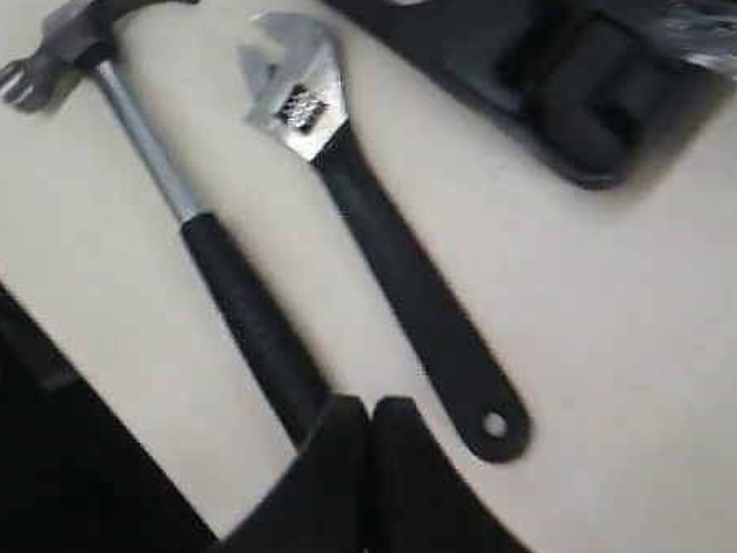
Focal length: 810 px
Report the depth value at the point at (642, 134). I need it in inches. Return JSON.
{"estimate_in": 10.6}
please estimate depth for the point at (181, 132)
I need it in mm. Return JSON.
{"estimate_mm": 345}
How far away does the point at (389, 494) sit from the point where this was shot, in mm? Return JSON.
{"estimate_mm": 89}
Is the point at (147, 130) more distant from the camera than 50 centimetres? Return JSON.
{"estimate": false}
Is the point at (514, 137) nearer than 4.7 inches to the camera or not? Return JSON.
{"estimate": false}
